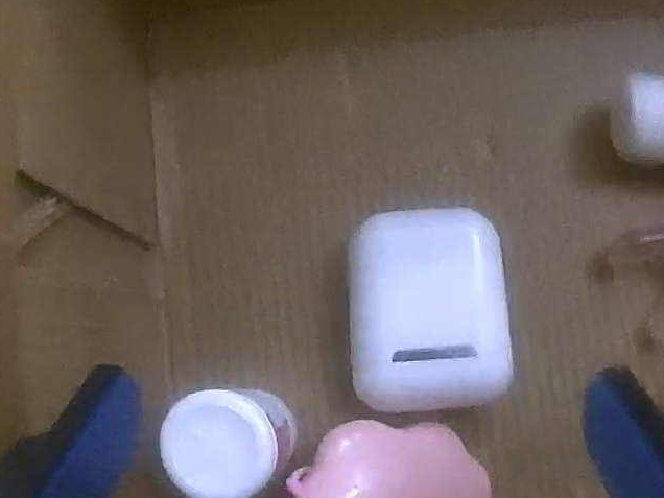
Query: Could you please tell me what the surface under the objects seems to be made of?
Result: It seems to be made of cardboard.
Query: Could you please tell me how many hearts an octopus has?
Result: An octopus has three hearts.
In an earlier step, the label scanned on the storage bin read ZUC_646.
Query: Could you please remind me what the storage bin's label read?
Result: The storage bin's label read ZUC_646.
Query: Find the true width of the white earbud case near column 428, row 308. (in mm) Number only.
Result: 42
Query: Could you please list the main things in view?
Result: White rounded case, white-capped container, pink scalloped object, partly visible white object, partly visible pinkish object, gripper fingers
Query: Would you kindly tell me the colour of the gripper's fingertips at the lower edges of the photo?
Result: They are dark blue.
